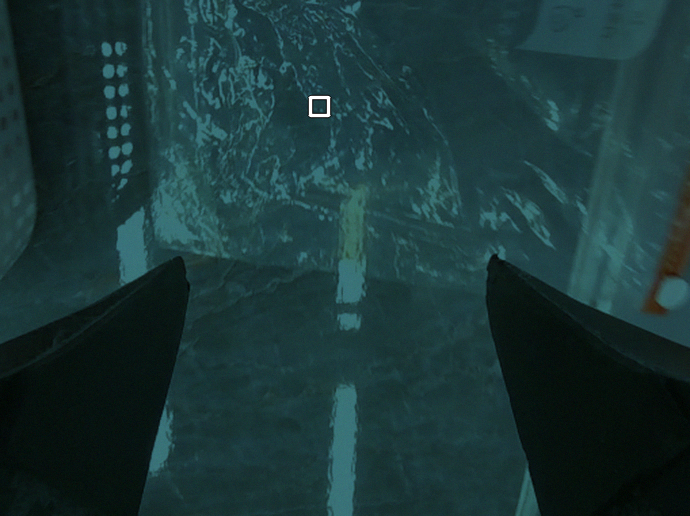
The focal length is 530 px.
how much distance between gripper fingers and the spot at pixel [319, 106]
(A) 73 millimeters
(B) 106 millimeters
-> B
